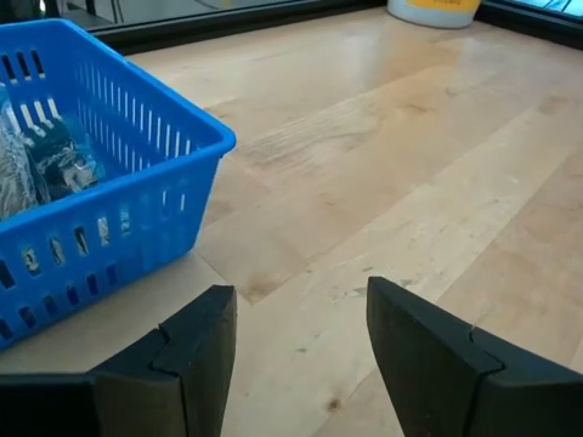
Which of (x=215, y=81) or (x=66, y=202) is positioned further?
(x=215, y=81)

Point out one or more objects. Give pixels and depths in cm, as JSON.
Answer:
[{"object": "crinkled packet", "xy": [5, 158], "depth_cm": 16.0}]

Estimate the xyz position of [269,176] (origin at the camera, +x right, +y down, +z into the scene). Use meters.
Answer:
(-0.013, -0.023, 0.215)

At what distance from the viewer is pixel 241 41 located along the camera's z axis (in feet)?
1.241

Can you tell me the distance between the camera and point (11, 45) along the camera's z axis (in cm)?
18.9

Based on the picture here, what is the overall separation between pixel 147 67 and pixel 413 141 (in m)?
0.214

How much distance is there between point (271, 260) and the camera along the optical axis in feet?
0.543

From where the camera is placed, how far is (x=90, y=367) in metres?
0.124

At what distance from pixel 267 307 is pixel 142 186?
0.064 m

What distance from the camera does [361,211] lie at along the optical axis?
7.96 inches

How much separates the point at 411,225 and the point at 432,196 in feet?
0.107

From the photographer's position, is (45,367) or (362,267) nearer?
(45,367)

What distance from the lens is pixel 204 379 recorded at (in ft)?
0.229

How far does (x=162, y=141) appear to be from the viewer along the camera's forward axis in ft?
0.532

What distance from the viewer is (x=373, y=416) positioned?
0.122 metres

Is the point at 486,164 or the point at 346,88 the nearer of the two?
the point at 486,164

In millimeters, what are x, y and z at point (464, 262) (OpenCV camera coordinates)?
(78, 20, 183)

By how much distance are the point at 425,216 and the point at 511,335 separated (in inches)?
2.75
